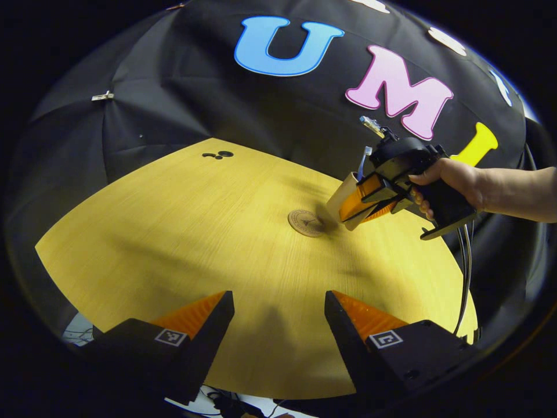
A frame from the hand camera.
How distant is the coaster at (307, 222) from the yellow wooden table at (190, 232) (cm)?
23.8

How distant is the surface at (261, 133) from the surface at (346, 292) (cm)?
62.5

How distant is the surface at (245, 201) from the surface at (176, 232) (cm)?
17.4

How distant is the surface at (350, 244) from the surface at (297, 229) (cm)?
12.5

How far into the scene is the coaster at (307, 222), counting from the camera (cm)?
39.5

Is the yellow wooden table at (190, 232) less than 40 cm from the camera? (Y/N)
Y

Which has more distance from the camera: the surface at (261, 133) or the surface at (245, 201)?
surface at (261, 133)

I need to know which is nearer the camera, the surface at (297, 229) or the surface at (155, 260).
surface at (155, 260)

